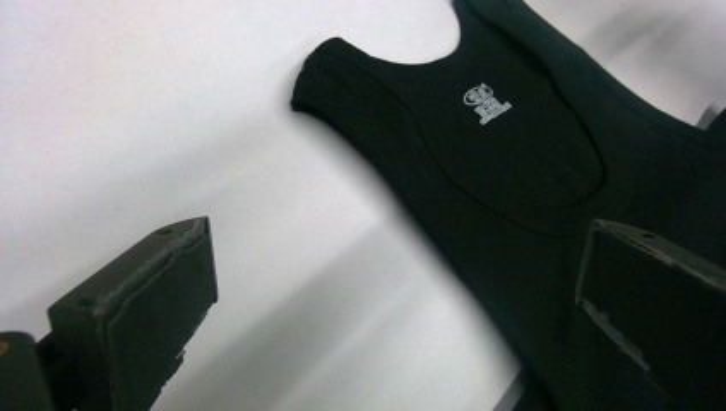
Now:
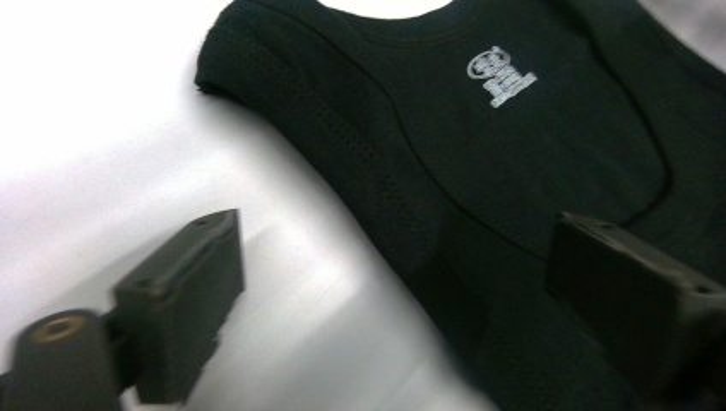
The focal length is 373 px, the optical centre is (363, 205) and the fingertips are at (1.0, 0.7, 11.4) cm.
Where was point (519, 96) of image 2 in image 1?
[499, 118]
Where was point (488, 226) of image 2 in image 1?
[477, 200]
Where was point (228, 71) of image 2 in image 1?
[315, 96]
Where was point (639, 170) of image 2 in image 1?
[583, 169]
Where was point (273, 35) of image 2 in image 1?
[341, 74]
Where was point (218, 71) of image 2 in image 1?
[308, 96]
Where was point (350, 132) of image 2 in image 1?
[390, 135]
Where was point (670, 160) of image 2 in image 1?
[606, 163]
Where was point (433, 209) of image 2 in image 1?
[441, 186]
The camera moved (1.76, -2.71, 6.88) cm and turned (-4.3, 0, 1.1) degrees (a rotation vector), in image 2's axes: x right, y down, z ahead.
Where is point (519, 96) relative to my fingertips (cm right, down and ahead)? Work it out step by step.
In image 1: (499, 118)
Lens distortion: small
Corrected for the turn = (499, 118) rotated by (4.3, 0, -1.1) degrees = (500, 85)
Disparity in x = 500 - 519 = -19 px
Pixels from centre = 500 - 363 = 137 px
Depth = (focal length × move right - pixels from centre × move ahead) / disparity = (373 × 1.76 - 137 × 6.88) / (-19) = (656.48 - 942.56) / (-19) = -286.08 / (-19) = 15.1 cm
Right of the camera = (x - centre x) × depth / focal length = (519 - 363) × 15.1 / 373 = 6.3 cm
Down from the camera = (y - centre y) × depth / focal length = (96 - 205) × 15.1 / 373 = -4.4 cm
From the fingertips = (right, down, depth) - fingertips = (6.3, -4.4, 15.1) - (1.0, 0.7, 11.4) = (5.3, -5.1, 3.7) cm
Would closing now pinch that exact spot? no
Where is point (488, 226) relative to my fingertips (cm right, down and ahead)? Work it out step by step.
In image 1: (477, 200)
Lens distortion: small
Corrected for the turn = (477, 200) rotated by (4.3, 0, -1.1) degrees = (477, 170)
Disparity in y = 170 - 226 = -56 px
Pixels from centre = 170 - 205 = -35 px
Depth = (focal length × move down - pixels from centre × move ahead) / disparity = (373 × (-2.71) - (-35) × 6.88) / (-56) = (-1010.83 - (-240.8)) / (-56) = -770.03 / (-56) = 13.8 cm
Right of the camera = (x - centre x) × depth / focal length = (488 - 363) × 13.8 / 373 = 4.6 cm
Down from the camera = (y - centre y) × depth / focal length = (226 - 205) × 13.8 / 373 = 0.8 cm
From the fingertips = (right, down, depth) - fingertips = (4.6, 0.8, 13.8) - (1.0, 0.7, 11.4) = (3.6, 0.1, 2.4) cm
Would closing now pinch that exact spot? no
